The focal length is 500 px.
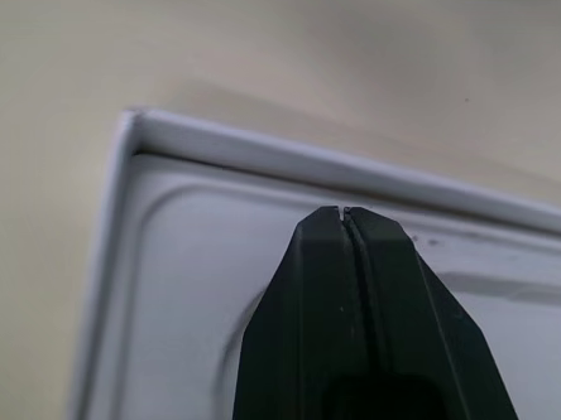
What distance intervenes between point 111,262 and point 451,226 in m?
0.077

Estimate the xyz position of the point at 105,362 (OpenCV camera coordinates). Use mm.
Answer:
(-29, 26, 85)

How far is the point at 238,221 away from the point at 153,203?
0.017 meters

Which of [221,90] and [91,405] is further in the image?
[221,90]

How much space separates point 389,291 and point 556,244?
0.089 meters

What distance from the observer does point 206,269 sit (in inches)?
3.78

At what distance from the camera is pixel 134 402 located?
0.084 metres

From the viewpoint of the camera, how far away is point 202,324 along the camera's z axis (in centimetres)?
9.2

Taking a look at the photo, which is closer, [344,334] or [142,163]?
[344,334]

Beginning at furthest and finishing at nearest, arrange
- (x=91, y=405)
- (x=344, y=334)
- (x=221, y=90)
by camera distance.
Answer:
1. (x=221, y=90)
2. (x=91, y=405)
3. (x=344, y=334)

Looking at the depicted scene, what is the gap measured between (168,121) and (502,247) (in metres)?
0.086

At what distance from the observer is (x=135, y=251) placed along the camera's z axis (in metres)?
0.093

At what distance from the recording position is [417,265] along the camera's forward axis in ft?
0.231

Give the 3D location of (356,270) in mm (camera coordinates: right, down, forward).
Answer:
(11, 8, 69)

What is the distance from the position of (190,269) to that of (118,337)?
0.017 m

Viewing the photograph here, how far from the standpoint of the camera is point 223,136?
9.7 cm

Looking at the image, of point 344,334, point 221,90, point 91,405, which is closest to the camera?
point 344,334

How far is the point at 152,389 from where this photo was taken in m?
0.085

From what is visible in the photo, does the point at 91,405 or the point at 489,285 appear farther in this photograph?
the point at 489,285

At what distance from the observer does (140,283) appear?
91mm

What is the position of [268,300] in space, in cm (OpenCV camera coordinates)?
(-0.2, 1.3, 7.1)

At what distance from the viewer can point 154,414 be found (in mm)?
84

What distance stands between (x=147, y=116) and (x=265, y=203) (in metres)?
0.030
